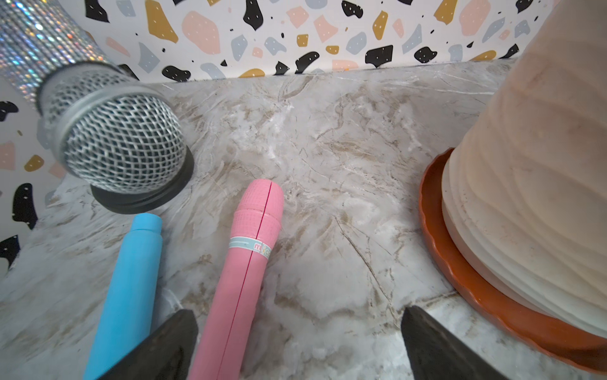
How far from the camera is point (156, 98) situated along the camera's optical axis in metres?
0.099

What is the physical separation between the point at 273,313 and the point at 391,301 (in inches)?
4.11

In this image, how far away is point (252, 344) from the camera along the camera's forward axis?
0.563ft

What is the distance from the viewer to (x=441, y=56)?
0.443 metres

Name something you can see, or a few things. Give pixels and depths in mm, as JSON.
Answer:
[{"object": "pot", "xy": [532, 183], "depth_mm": 129}, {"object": "glittery silver microphone", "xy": [115, 141], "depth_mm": 86}, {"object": "pink toy microphone", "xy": [252, 262], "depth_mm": 171}]

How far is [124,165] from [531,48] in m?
0.242

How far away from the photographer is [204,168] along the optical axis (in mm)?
272

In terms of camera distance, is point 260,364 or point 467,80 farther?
point 467,80

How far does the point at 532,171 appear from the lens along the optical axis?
0.128 metres

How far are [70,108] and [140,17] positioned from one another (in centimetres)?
35.8

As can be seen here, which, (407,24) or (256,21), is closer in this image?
(256,21)

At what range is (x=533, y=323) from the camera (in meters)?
0.178

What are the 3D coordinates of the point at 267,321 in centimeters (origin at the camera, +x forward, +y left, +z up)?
(18.0, 2.7, -9.8)

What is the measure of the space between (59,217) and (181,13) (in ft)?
1.007

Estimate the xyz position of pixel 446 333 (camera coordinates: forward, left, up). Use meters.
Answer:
(0.074, -0.052, -0.044)

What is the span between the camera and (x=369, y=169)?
272mm

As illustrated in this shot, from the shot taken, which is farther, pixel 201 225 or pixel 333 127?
pixel 333 127

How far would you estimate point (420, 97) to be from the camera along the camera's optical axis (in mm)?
360
